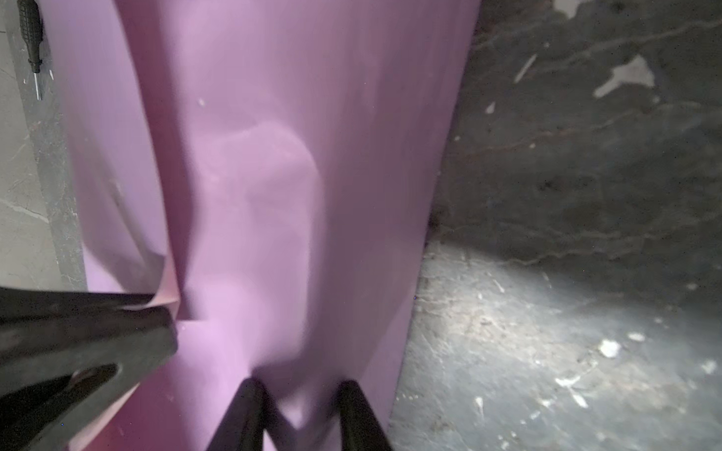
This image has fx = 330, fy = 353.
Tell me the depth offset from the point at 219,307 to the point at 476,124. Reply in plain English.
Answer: Along the optical axis, the point at 476,124 is offset behind the point at 219,307 by 0.8 in.
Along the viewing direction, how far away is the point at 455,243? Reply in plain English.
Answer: From where the picture was taken, the point at 455,243 is about 5.1 in away.
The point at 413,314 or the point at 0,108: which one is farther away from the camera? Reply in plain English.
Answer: Between the point at 413,314 and the point at 0,108, the one lying at greater depth is the point at 0,108.
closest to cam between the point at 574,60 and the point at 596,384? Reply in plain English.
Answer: Looking at the point at 574,60 and the point at 596,384, the camera sits closer to the point at 574,60.
